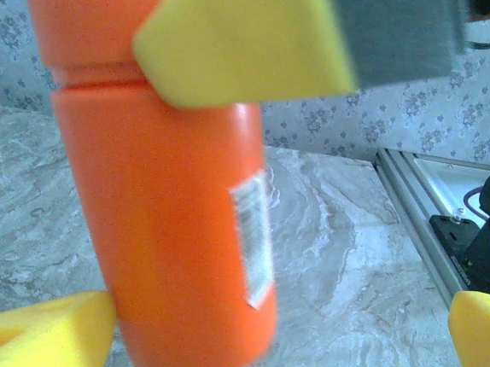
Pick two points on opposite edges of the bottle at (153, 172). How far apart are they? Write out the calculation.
Actual span ~ 4.8 cm
Edges: (79, 194), (261, 142)
Span in pixels = sqrt((261 - 79)**2 + (194 - 142)**2) = 189 px
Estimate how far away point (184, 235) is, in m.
0.081
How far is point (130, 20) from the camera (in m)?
0.064
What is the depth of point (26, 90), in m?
0.584
